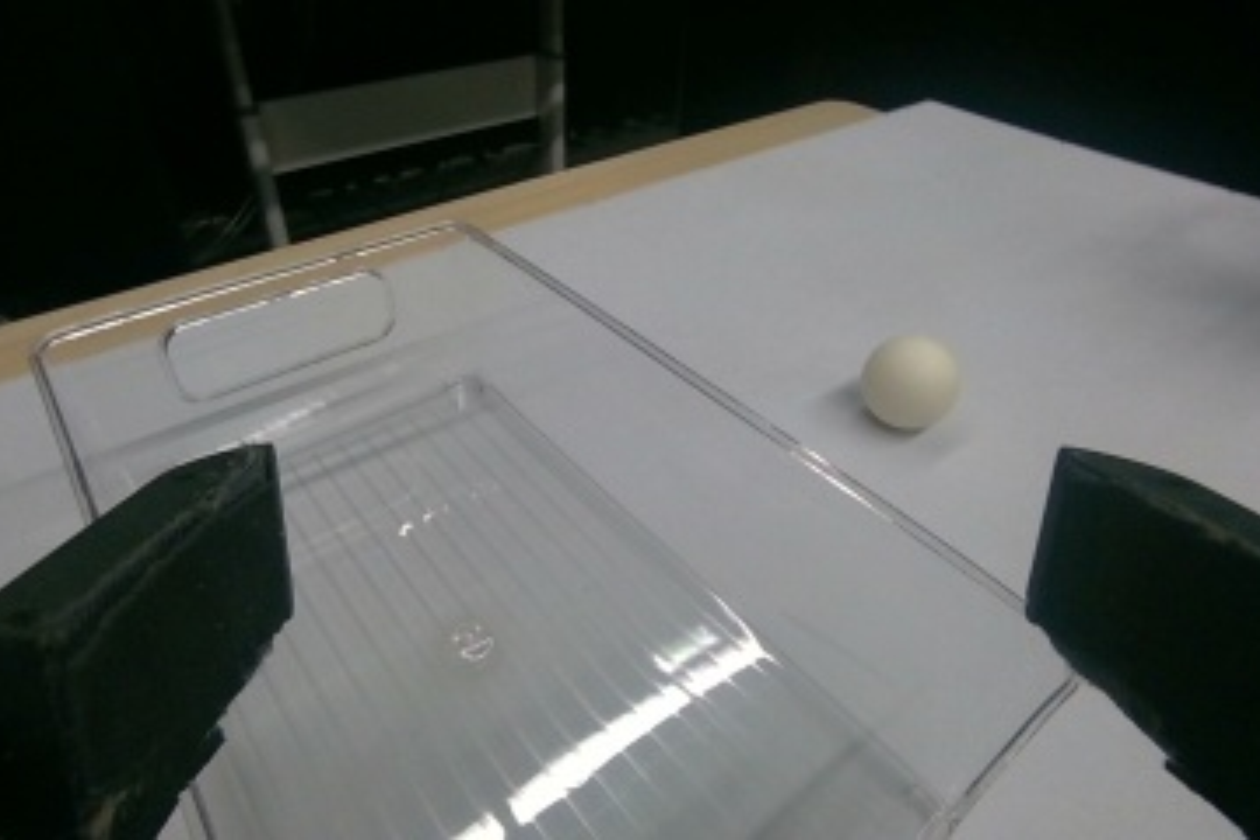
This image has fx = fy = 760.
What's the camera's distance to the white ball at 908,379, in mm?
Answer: approximately 312 mm
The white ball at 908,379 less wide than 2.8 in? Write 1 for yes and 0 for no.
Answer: 1
